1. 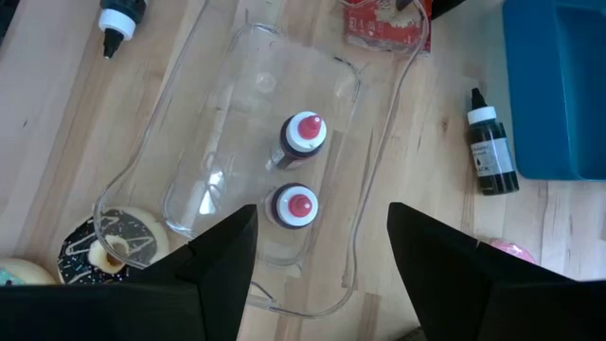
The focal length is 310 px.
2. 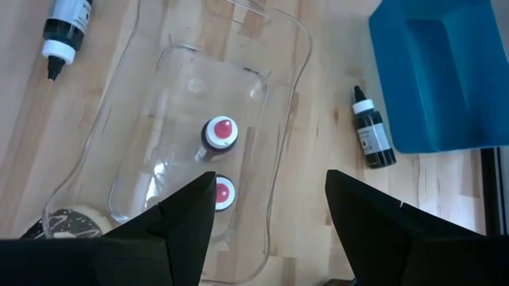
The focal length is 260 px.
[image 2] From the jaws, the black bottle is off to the right as seen in the photo.
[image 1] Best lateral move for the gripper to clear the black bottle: left.
